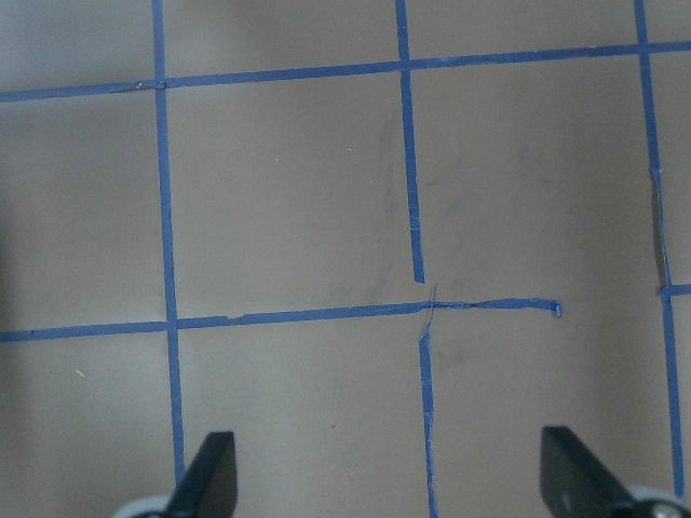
1. Let me know the depth of point column 66, row 384. I need it in cm.
49 cm
2. Is point column 225, row 385 less than 90 cm from the camera?
yes
3. Using depth, how far is point column 249, row 311 from point column 225, row 385 in cm?
8 cm
4. So how far is point column 66, row 384 from point column 83, row 436 in cm?
5 cm
5. How far apart are point column 259, row 105 and point column 282, row 346 in real space, point to point in cm?
24 cm
6. What is the depth value of point column 259, row 105 in cm?
49 cm
